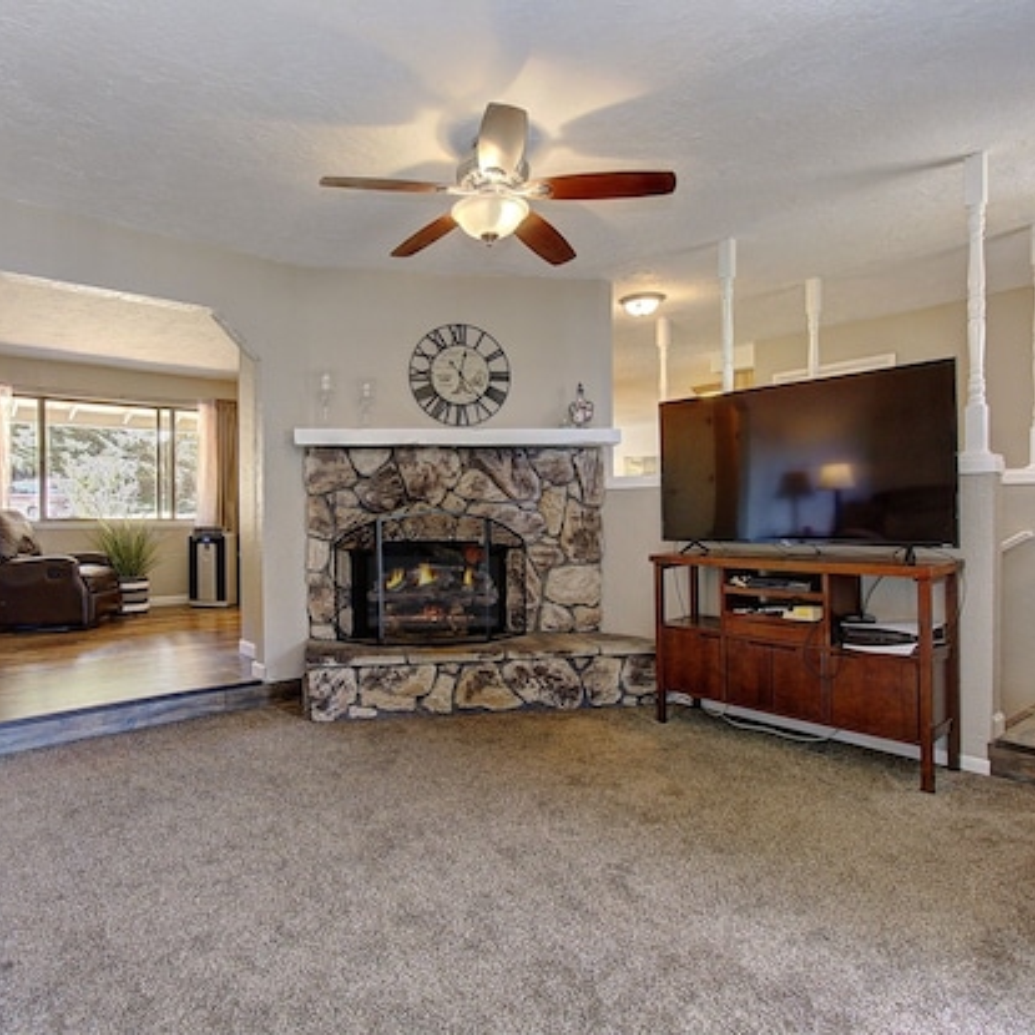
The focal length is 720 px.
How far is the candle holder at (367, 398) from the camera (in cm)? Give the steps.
Endpoints: (366, 377), (366, 424)
True span ≈ 29.5 cm
Apparent span = 424 - 377 = 47 px
Depth = focal length · true span / apparent span = 720 · 29.5 / 47 = 451.9 cm
